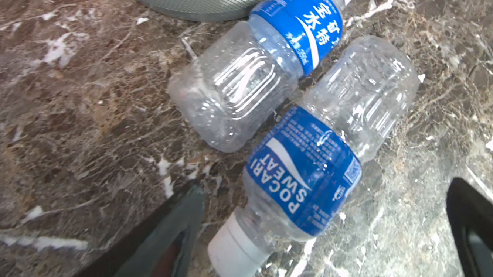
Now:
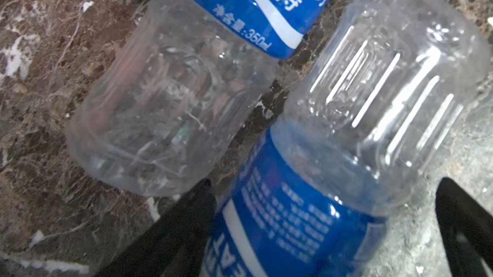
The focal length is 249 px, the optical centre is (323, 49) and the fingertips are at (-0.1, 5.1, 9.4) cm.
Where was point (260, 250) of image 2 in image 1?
[295, 158]
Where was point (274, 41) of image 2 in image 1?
[310, 60]
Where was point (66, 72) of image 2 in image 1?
[108, 67]
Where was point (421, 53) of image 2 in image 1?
[389, 74]
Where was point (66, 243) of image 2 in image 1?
[67, 219]
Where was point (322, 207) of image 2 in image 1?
[332, 137]
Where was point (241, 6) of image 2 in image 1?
[300, 36]
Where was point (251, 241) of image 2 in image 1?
[289, 154]
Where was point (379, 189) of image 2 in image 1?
[359, 137]
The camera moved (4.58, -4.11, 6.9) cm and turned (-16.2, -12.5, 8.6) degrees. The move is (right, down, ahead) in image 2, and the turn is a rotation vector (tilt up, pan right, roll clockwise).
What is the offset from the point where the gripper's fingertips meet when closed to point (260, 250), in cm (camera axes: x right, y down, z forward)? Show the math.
Same point in image 1: (295, 158)
Lens distortion: small
Without the rotation = (295, 158) rotated by (16.2, 12.5, -8.6) degrees = (360, 81)
Disparity in y = 81 − 250 = -169 px
Pixels from centre = 81 − 49 = 32 px
Depth = (focal length × move down − pixels from centre × move ahead) ÷ disparity = (249 × (-4.11) − 32 × 6.9) ÷ (-169) = (-1023.39 − 220.8) ÷ (-169) = -1244.19 ÷ (-169) = 7.4 cm
Right of the camera ≈ -1.8 cm
Down from the camera ≈ 5.6 cm
Offset = (right, down, depth) − fingertips = (-1.8, 5.6, 7.4) − (-0.1, 5.1, 9.4) = (-1.7, 0.5, -2.0) cm
Would the fingertips close on that exact spot? yes
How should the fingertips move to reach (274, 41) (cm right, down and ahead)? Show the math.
Same point in image 1: (310, 60)
Lens distortion: small
Without the rotation = (310, 60) rotated by (16.2, 12.5, -8.6) degrees = (362, -14)
Disparity in x = 362 − 274 = 88 px
Pixels from centre = 362 − 323 = 39 px
Depth = (focal length × move right − pixels from centre × move ahead) ÷ disparity = (249 × 4.58 − 39 × 6.9) ÷ 88 = (1140.42 − 269.1) ÷ 88 = 871.32 ÷ 88 = 9.9 cm
Right of the camera = (x − centre x) × depth ÷ focal length = (274 − 323) × 9.9 ÷ 249 = -1.9 cm
Down from the camera = (y − centre y) × depth ÷ focal length = (41 − 49) × 9.9 ÷ 249 = -0.3 cm
Offset = (right, down, depth) − fingertips = (-1.9, -0.3, 9.9) − (-0.1, 5.1, 9.4) = (-1.8, -5.4, 0.5) cm
Would the fingertips close on that exact spot? no
